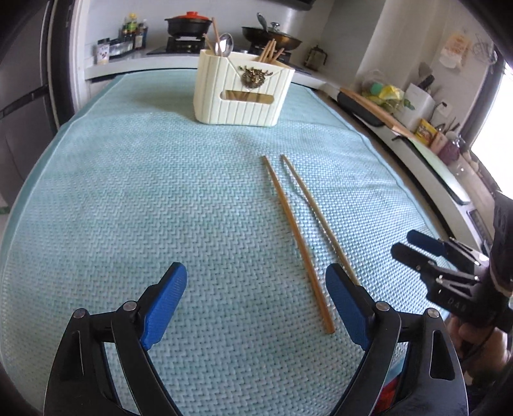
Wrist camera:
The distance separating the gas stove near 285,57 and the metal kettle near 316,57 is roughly 36.9 centimetres.
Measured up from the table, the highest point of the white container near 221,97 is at 12.1 centimetres.
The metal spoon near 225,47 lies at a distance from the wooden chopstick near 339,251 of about 40.4 centimetres.
